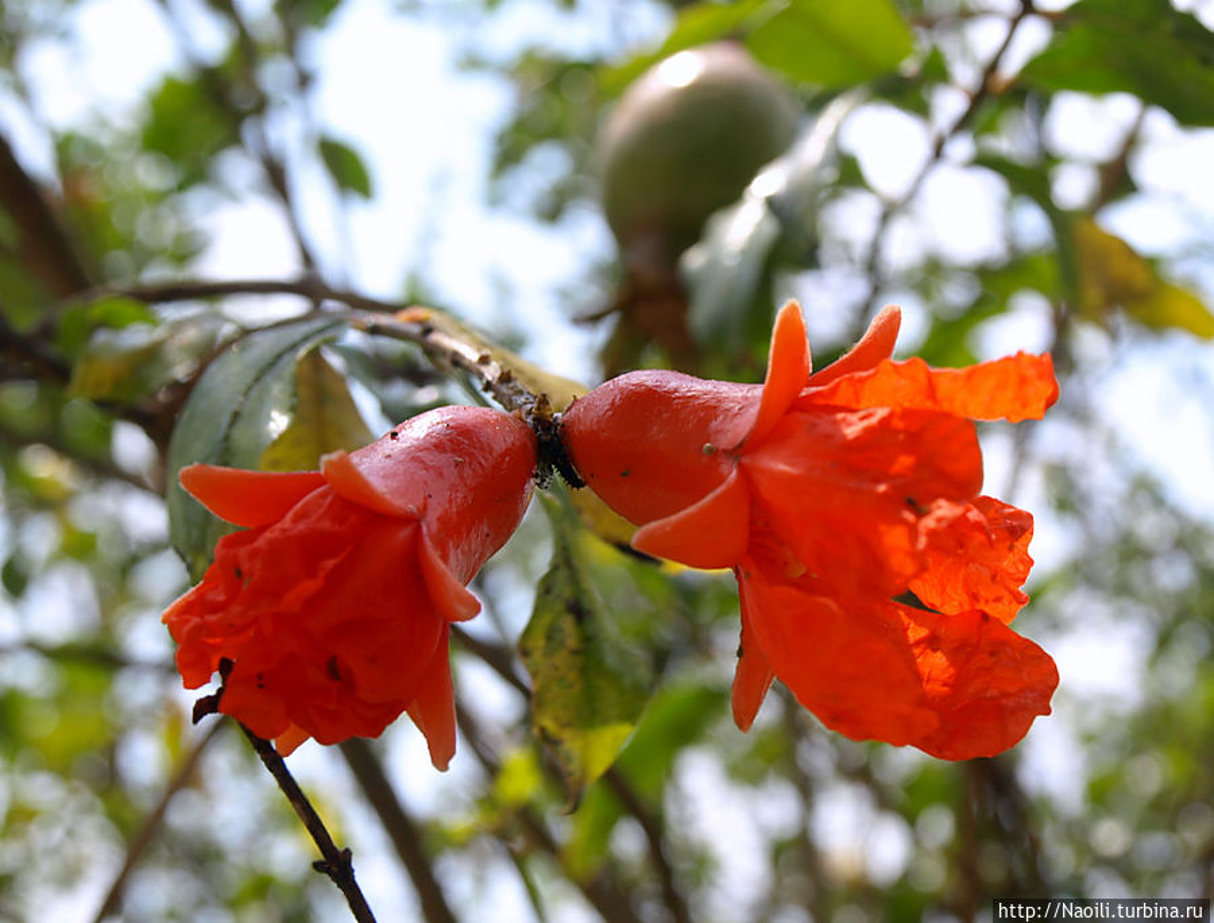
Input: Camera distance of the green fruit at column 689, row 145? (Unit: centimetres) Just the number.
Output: 31.5
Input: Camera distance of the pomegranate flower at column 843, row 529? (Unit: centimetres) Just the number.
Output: 15.3
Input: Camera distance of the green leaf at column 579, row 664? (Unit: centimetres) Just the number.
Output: 21.5
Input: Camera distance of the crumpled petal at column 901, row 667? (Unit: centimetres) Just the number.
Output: 15.3
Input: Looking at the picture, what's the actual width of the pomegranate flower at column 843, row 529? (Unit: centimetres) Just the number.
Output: 4.9
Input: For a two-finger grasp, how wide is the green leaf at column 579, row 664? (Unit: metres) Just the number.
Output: 0.016
